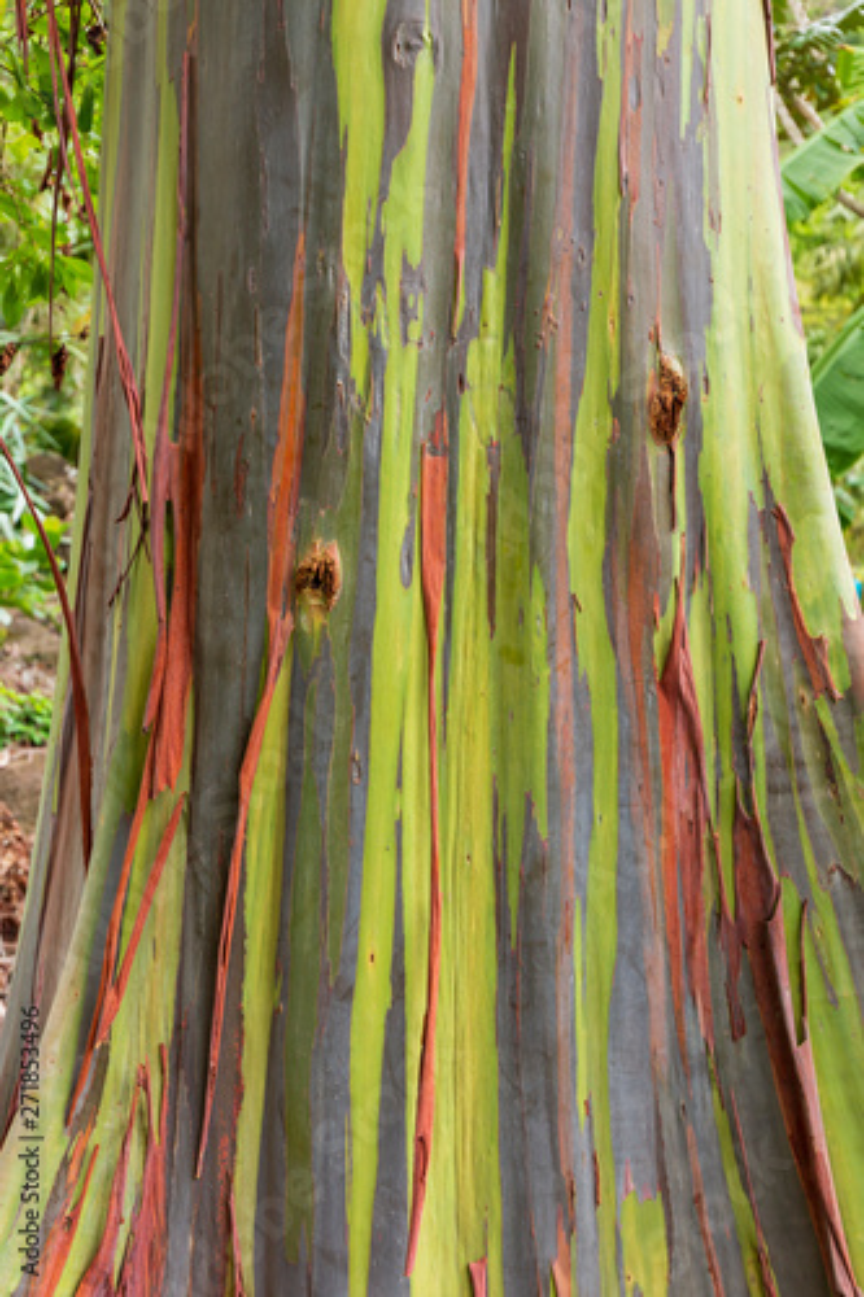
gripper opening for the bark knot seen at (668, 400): 1.1in.
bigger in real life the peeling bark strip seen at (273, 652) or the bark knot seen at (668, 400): The peeling bark strip.
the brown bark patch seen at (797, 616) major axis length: 6.0in.
